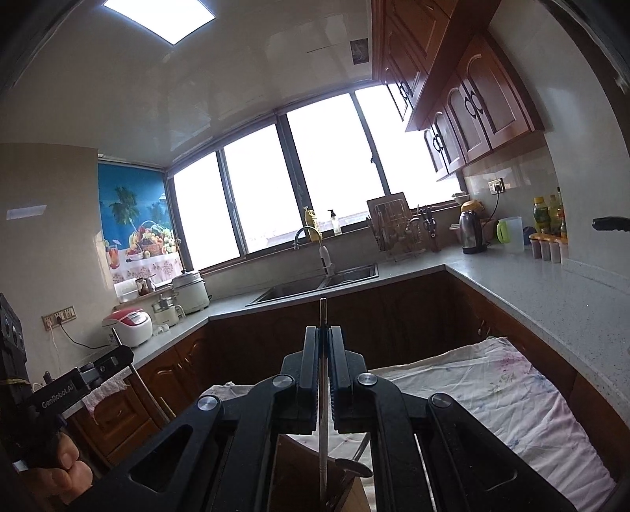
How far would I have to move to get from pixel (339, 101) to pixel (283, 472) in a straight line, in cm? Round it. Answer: about 209 centimetres
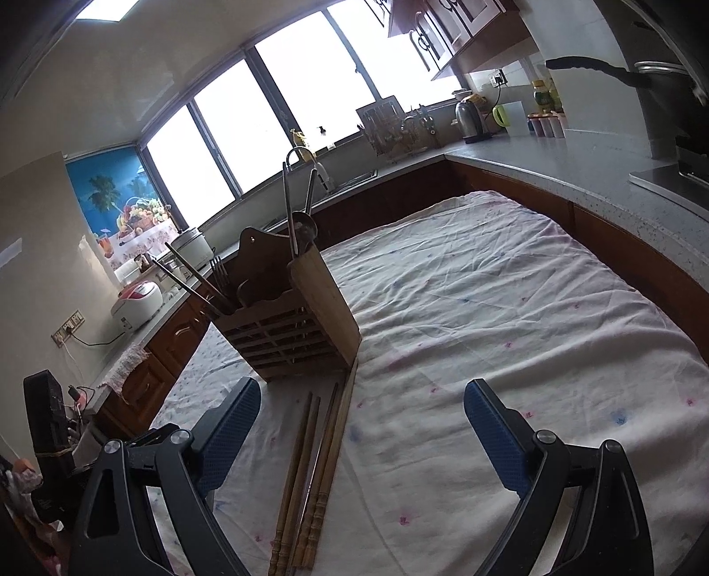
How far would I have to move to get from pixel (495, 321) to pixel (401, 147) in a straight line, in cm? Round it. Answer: about 146 centimetres
